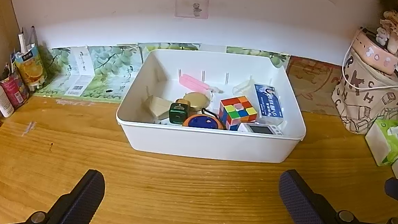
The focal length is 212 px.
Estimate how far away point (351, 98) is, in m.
0.386
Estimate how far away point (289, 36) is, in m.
0.422
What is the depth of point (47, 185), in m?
0.315
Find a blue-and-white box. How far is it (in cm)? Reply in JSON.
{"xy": [270, 100], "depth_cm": 41.3}
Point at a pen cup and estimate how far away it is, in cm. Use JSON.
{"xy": [17, 81], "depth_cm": 44.7}
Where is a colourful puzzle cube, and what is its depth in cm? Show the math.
Location: (238, 112)
Edge pixels: (219, 117), (252, 105)
Size in the image = √((252 − 219)² + (117 − 105)²) = 35 px
True size ≈ 6.8 cm
Distance from the camera = focal length × true size / size in the image = 212 × 6.8 / 35 = 41.2 cm
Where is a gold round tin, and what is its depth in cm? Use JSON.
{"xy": [197, 101], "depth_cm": 45.7}
